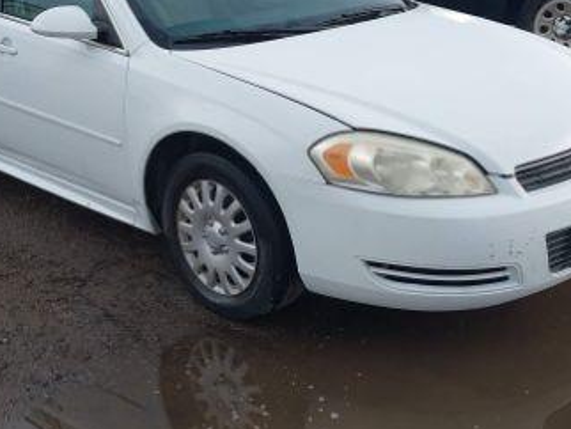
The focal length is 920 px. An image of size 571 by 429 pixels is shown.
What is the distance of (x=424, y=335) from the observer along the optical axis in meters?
3.61

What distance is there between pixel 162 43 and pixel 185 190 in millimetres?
627

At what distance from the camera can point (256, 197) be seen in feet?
11.1

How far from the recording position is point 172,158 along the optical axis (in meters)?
3.78

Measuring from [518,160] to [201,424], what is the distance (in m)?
1.40

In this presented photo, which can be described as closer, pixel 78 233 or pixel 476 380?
pixel 476 380

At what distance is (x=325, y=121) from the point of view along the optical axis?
10.5 feet

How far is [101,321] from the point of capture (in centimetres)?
379

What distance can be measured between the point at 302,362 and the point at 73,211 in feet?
6.57

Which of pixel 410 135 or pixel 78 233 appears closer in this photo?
pixel 410 135

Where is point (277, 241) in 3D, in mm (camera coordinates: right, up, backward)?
(-29, -99, -3384)

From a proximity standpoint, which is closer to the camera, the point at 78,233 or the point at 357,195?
the point at 357,195

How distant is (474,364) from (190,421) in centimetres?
106

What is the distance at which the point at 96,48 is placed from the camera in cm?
392

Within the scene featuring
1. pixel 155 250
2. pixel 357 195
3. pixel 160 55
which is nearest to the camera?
pixel 357 195

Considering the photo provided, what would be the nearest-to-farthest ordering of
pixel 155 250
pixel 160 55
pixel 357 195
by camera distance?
pixel 357 195 → pixel 160 55 → pixel 155 250

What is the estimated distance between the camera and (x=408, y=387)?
3.28 meters

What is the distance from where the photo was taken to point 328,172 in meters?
3.15

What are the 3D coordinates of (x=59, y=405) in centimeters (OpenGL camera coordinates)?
(-78, -66, -323)

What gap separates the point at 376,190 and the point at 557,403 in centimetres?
95

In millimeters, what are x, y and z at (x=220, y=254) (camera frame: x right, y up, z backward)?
(-255, -155, -3641)

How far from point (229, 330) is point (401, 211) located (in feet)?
3.26

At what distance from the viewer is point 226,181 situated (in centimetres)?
347
